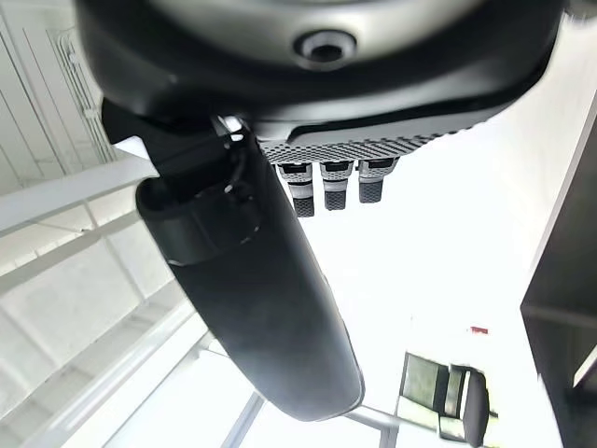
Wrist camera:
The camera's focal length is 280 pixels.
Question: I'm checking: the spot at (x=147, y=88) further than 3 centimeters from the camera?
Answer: yes

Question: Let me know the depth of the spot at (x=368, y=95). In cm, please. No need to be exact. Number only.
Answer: 5

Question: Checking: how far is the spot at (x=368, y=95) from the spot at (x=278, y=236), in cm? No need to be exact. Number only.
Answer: 3

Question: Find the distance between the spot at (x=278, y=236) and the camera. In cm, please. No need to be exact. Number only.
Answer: 6

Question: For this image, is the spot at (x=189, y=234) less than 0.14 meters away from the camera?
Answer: yes

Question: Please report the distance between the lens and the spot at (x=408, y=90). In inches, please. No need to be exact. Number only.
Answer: 2

